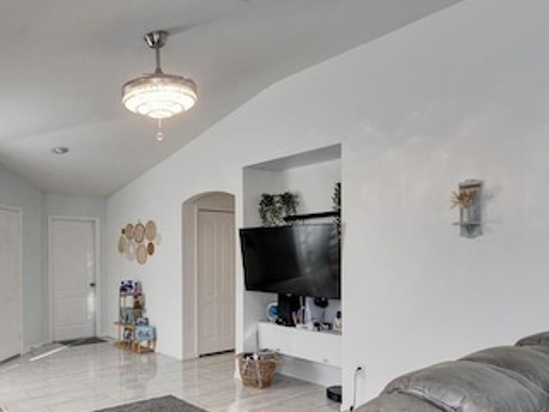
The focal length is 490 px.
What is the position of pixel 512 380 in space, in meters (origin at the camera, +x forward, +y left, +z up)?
(1.35, -0.57, -0.44)

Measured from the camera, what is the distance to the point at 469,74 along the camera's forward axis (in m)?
3.74

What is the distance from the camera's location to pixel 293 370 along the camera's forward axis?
5395mm

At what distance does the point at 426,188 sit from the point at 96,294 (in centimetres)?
547

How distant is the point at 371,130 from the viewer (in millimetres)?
4238

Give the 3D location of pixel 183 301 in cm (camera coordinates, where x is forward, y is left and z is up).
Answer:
(600, 115, -121)

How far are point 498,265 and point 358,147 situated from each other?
1.39 m

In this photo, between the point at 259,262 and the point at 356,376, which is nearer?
the point at 356,376

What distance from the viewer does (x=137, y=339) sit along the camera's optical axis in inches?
249

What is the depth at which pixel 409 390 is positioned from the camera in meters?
1.24

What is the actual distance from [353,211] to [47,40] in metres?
2.70

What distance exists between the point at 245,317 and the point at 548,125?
10.2 feet

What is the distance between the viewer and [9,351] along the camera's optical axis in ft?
18.3

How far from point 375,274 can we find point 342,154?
40.8 inches

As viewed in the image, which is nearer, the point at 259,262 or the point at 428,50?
the point at 428,50

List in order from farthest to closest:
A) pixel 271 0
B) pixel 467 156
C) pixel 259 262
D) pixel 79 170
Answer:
pixel 79 170 → pixel 259 262 → pixel 467 156 → pixel 271 0

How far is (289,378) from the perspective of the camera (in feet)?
17.4

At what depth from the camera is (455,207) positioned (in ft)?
12.2

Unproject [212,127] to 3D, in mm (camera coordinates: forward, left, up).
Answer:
(5636, 728, 879)

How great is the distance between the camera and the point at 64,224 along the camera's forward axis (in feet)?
23.3

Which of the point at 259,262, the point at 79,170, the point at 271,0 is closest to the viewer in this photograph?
the point at 271,0

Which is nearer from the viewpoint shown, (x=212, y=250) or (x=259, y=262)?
(x=259, y=262)

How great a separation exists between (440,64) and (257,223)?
2.23 metres
